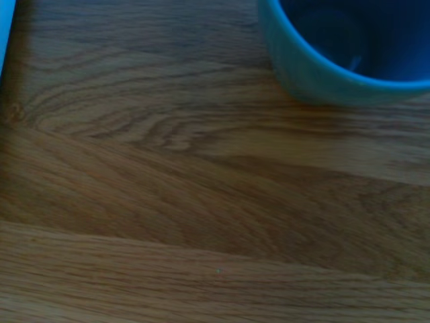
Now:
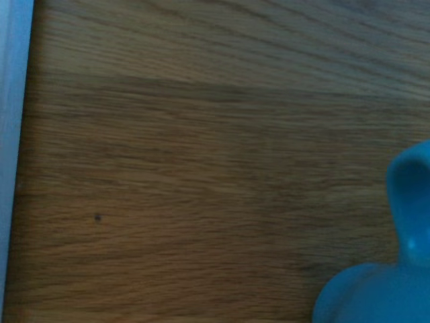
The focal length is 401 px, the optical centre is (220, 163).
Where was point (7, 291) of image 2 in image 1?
[16, 18]
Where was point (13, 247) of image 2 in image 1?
out of view
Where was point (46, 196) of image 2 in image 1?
out of view
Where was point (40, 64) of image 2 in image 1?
out of view
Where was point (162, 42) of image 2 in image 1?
out of view
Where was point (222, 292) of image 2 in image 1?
[181, 37]
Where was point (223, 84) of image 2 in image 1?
out of view
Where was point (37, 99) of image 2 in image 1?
out of view
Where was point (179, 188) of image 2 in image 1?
out of view
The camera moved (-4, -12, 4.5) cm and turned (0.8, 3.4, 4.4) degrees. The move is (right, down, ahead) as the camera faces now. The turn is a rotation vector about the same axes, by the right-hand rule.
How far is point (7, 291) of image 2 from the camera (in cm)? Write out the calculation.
Match in image 1: (16, 18)
Lens distortion: small
Corrected for the turn = (16, 18) rotated by (-0.8, -3.4, -4.4) degrees = (-25, 37)
Parallax in y = 37 - 291 = -254 px
Pixels from centre = 37 - 163 = -126 px
Depth = (focal length * move down - pixels from centre * move ahead) / parallax = (401 * (-12) - (-126) * 4.5) / (-254) = (-4812 - (-567)) / (-254) = -4245 / (-254) = 16.7 cm
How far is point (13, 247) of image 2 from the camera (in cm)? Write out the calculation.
Match in image 1: out of view, so can't triangulate
Estimated depth ~ 17.1 cm
